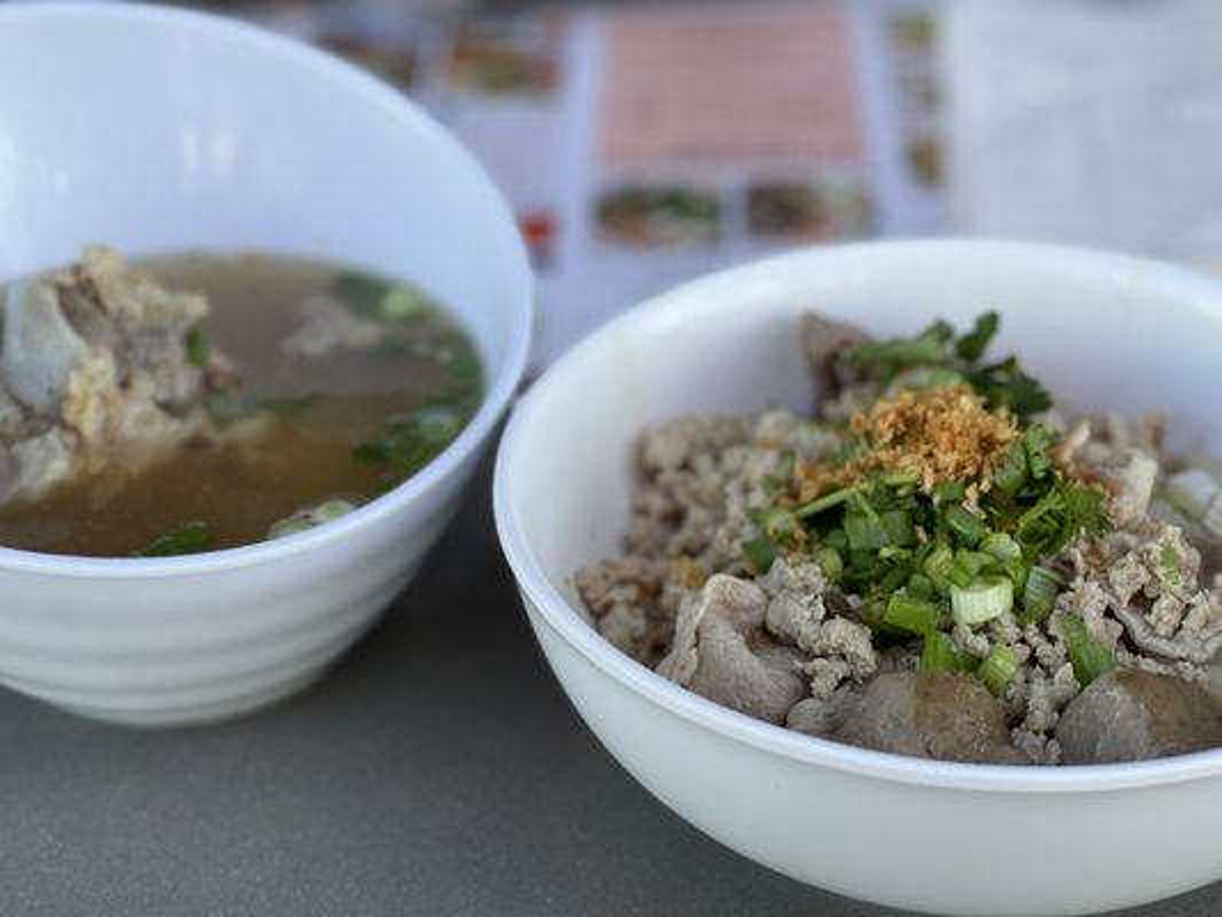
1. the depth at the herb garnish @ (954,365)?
Depth: 480mm.
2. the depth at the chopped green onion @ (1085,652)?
Depth: 406mm.
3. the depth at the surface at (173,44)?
Depth: 531mm.
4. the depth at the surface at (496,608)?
Depth: 489mm.
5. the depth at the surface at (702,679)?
Depth: 410mm.
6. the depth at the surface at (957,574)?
Depth: 415mm.
